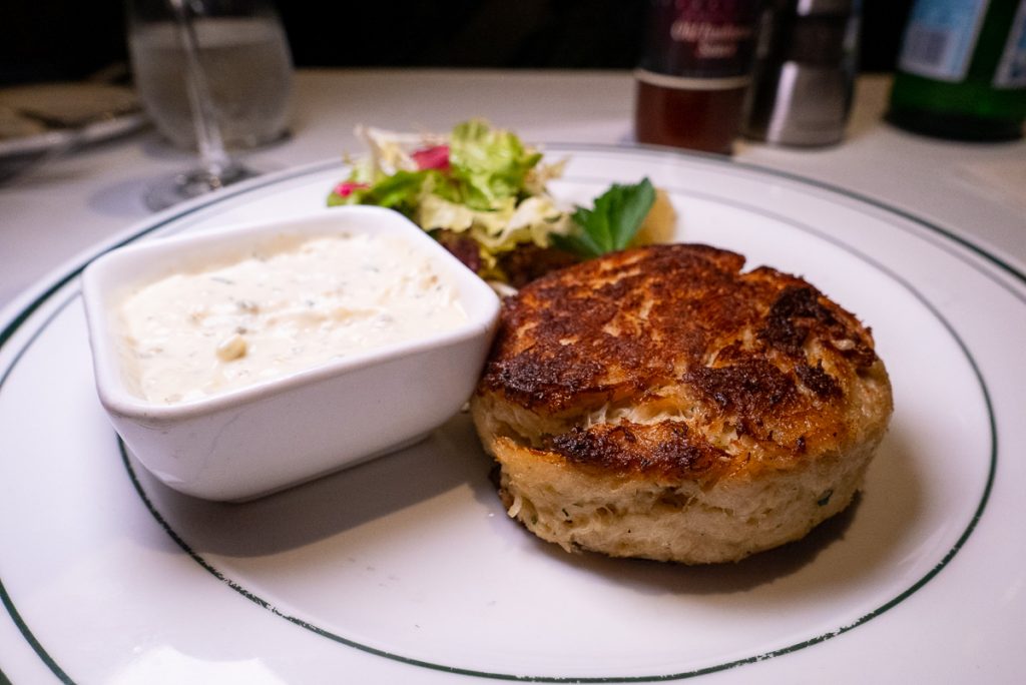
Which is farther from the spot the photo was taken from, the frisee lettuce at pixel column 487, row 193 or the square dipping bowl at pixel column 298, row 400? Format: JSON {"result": "frisee lettuce"}
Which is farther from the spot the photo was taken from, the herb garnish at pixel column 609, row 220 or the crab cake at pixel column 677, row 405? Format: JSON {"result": "herb garnish"}
